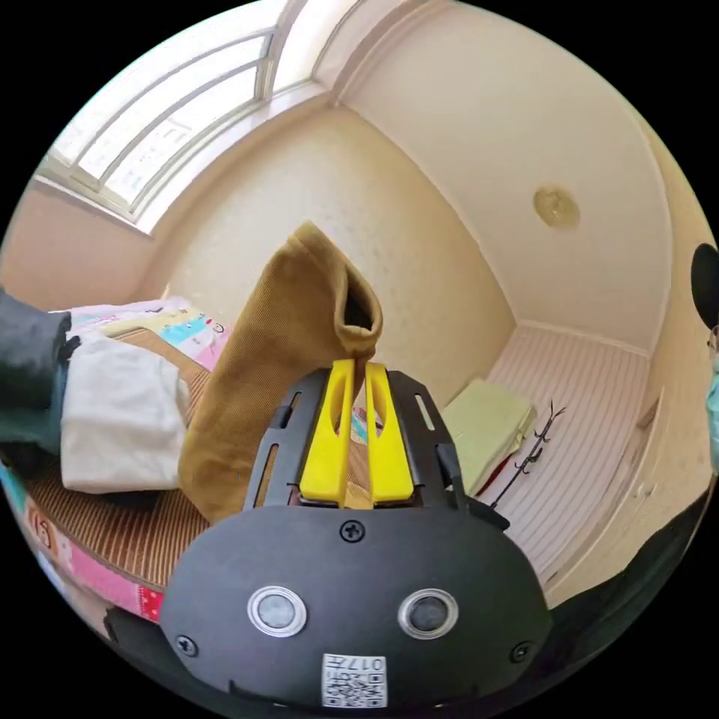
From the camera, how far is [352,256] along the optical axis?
1997 millimetres
